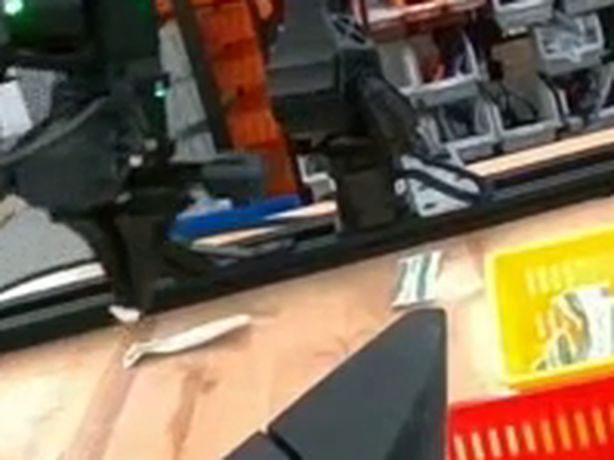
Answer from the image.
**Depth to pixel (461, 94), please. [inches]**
90.5 inches.

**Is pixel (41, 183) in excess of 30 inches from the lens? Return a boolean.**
False

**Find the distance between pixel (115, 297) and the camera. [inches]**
24.6 inches.

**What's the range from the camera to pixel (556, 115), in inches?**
89.1 inches.

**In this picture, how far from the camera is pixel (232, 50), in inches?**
105.7 inches.

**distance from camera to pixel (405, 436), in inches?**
3.0 inches.

